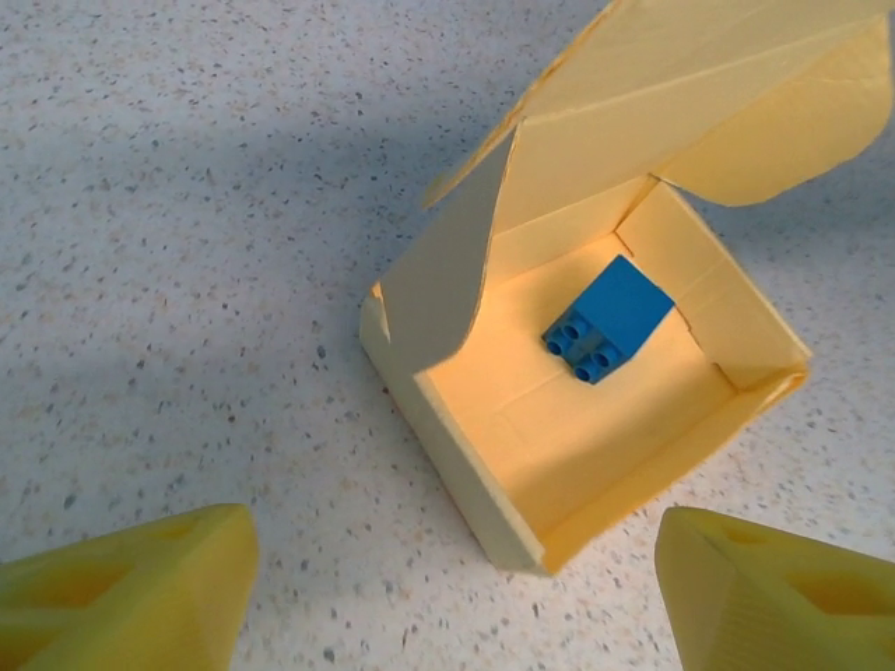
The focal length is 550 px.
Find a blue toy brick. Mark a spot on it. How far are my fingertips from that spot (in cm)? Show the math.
Where the fingertips would meet: at (454, 534), depth ≈ 9.3 cm
Blue toy brick: at (617, 313), depth ≈ 21.7 cm
Forward = object depth - fingertip depth = 21.7 - 9.3 = 12.4 cm
Right of the fingertips ≈ 6.7 cm
Down from the fingertips ≈ -4.3 cm
Straight-line distance = √(forward² + right² + down²) = √(12.4² + 6.7² + (-4.3)²) = 14.7 cm
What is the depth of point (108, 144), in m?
0.229
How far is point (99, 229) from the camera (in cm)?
21.3
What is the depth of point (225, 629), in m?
0.084
